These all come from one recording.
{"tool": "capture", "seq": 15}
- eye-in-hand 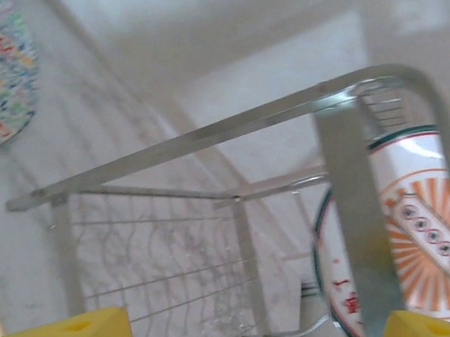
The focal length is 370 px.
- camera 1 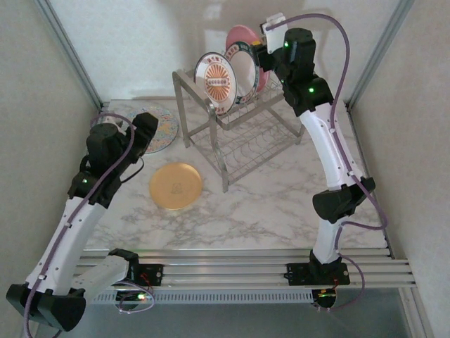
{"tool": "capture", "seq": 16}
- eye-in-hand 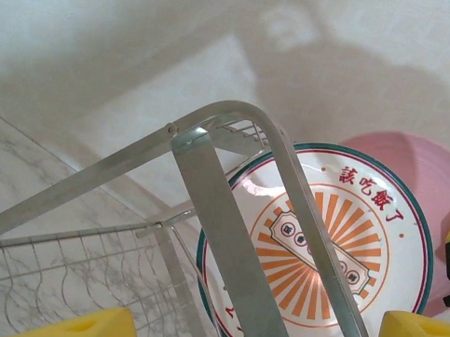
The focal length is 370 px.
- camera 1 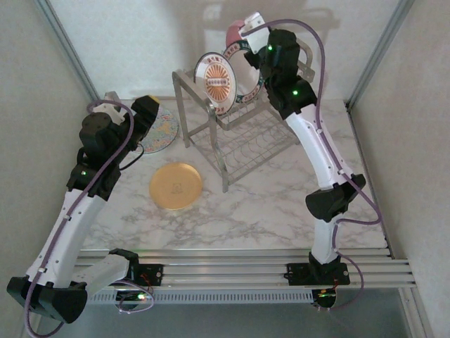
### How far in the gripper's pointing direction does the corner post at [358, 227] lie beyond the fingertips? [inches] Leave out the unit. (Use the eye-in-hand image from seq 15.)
5.2

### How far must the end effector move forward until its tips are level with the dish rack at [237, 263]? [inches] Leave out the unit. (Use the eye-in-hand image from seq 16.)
4.9

